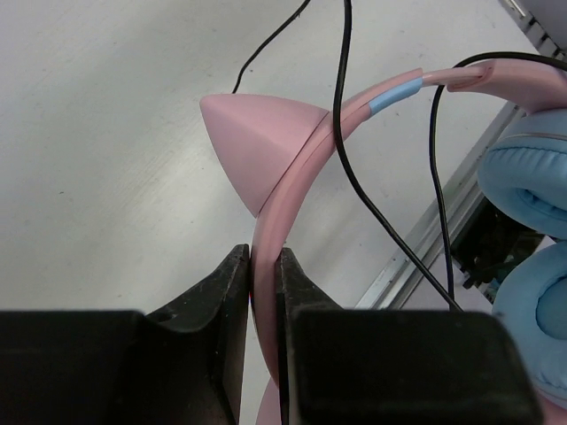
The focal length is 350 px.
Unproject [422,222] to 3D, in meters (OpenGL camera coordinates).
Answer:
(0.175, -0.008, -0.418)

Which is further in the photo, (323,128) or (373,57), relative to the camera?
(373,57)

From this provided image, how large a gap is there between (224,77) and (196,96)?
36 millimetres

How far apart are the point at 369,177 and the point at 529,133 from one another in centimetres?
25.6

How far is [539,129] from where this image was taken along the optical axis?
0.141 m

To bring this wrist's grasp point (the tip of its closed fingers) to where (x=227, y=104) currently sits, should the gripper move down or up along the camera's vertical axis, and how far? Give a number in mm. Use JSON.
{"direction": "up", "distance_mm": 59}

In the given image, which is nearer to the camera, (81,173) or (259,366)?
(81,173)

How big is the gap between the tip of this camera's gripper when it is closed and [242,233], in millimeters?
211

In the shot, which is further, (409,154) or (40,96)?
(409,154)

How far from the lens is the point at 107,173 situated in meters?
0.324

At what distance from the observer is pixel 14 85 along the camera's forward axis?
0.999 feet

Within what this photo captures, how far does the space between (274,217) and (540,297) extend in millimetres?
138

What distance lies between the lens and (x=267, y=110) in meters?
0.129

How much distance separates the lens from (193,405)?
2.39 inches

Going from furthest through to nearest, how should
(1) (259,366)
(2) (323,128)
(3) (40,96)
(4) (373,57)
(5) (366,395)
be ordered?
(4) (373,57) > (1) (259,366) > (3) (40,96) > (2) (323,128) > (5) (366,395)

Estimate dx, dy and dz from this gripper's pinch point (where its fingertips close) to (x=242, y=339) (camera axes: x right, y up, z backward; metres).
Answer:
(-0.006, -0.023, 0.038)

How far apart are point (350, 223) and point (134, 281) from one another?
0.764 ft

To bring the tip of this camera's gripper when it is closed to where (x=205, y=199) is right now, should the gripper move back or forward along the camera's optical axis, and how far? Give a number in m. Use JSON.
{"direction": "forward", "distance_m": 0.199}

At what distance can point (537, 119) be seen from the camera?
0.144 metres

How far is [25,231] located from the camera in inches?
11.99

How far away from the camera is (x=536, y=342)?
154 mm

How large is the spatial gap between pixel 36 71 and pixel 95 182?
0.364 ft

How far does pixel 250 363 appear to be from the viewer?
0.357 m

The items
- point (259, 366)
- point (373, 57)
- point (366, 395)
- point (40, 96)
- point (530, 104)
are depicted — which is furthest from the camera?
point (373, 57)

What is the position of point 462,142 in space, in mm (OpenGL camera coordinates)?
(234, 92, -437)

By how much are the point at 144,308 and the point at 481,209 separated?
407 mm

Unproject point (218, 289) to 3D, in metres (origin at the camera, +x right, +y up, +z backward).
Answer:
(-0.016, -0.020, -0.097)
